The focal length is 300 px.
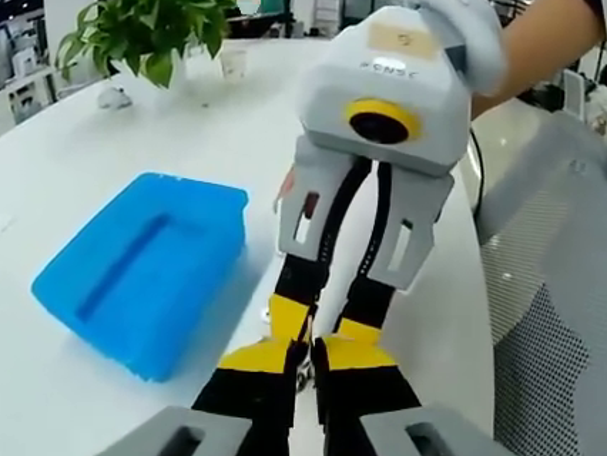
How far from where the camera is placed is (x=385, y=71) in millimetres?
83

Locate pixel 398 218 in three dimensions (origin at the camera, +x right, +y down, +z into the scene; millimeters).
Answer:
(46, -4, 143)

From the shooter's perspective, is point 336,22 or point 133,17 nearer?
point 133,17

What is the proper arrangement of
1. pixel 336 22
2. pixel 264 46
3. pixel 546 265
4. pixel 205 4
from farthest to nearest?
pixel 336 22, pixel 264 46, pixel 205 4, pixel 546 265

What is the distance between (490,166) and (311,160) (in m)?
2.415

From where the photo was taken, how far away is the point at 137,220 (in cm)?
26.6

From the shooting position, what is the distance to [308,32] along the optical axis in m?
5.471

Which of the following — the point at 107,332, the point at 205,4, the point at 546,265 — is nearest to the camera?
the point at 107,332

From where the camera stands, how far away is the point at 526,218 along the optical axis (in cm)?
25.7

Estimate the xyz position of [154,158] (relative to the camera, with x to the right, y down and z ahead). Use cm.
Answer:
(-22.1, -9.9, 39.8)

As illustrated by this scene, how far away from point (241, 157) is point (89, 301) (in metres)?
0.271

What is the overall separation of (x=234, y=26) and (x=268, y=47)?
680 millimetres

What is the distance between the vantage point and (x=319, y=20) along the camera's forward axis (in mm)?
5267

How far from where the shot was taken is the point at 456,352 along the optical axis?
19.2 cm

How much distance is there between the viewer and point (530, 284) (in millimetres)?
227

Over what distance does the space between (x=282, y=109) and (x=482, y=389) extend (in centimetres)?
54.4

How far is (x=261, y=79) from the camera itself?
0.723 metres

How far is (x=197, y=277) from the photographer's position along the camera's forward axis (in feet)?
0.643

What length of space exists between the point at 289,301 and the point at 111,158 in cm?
41.6

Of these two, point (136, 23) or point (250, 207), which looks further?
point (136, 23)

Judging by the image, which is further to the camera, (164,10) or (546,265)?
(164,10)

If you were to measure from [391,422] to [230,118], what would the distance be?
0.535 meters

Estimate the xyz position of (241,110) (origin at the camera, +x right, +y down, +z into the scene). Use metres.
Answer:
(-0.121, -0.226, 0.542)
